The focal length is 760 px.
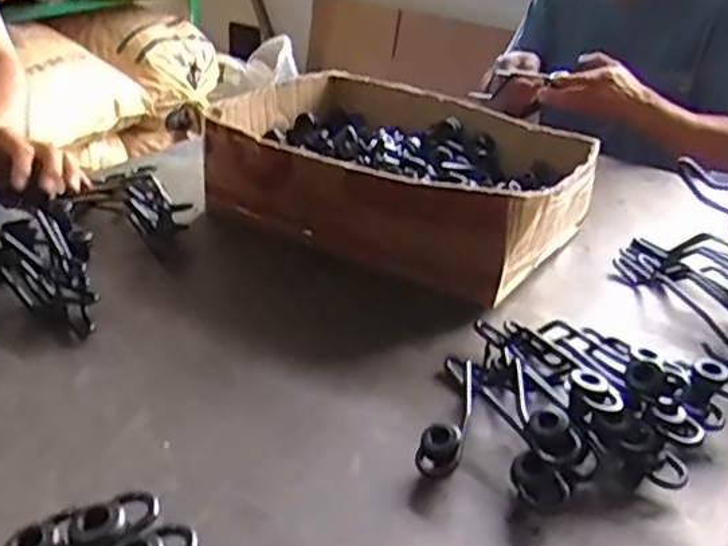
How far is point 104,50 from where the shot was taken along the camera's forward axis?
2.267 meters

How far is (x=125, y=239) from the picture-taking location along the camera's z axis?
884 mm

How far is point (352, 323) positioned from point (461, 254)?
5.54 inches

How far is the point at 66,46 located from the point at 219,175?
148.6 centimetres

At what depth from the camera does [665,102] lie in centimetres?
119.6

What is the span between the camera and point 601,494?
59.3cm

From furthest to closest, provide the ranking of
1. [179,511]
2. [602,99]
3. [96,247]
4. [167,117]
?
1. [167,117]
2. [602,99]
3. [96,247]
4. [179,511]

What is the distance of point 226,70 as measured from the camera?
2.518 meters

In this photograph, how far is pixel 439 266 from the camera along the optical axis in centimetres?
80.2

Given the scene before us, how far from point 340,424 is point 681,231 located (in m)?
0.608

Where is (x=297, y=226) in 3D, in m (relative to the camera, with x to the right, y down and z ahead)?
(-0.075, -0.053, 0.859)

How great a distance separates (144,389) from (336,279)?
248 millimetres

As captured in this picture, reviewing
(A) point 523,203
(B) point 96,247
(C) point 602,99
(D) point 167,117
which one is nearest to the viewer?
(A) point 523,203

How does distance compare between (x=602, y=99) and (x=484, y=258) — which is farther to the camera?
(x=602, y=99)

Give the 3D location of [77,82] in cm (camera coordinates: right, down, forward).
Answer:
(-76.8, -51.1, 203.9)

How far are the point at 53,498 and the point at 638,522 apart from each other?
1.433ft

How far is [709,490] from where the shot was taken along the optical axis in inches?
23.25

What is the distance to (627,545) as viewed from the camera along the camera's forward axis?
55.0cm

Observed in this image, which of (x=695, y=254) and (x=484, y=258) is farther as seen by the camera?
(x=695, y=254)

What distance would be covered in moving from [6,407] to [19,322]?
130mm

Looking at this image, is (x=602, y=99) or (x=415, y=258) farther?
(x=602, y=99)

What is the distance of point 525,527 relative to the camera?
0.558 m

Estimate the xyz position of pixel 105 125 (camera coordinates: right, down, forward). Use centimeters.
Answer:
(-72.0, -41.1, 211.9)
